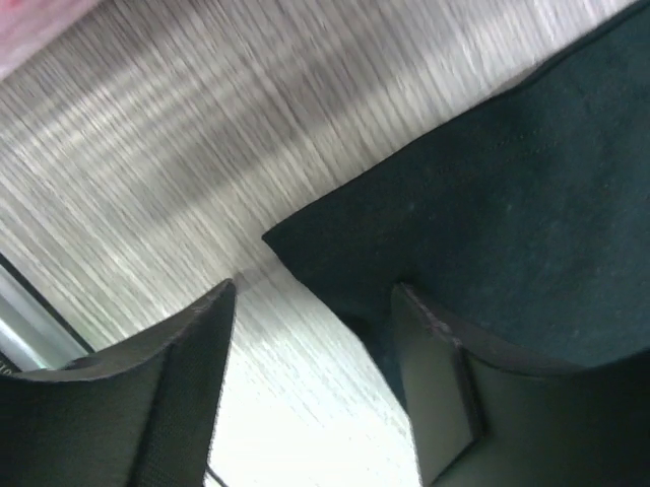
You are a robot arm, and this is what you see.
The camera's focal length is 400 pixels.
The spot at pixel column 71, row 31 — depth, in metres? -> About 0.124 metres from the camera.
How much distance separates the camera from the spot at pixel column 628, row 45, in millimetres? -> Roughly 124 millimetres.
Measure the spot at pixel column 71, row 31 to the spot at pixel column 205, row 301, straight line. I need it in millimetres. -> Close to 95 millimetres.
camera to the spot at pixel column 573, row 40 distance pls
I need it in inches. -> 4.9 inches or so.
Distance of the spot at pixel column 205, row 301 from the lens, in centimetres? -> I'd estimate 12.6 centimetres.
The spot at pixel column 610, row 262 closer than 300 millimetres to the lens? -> yes
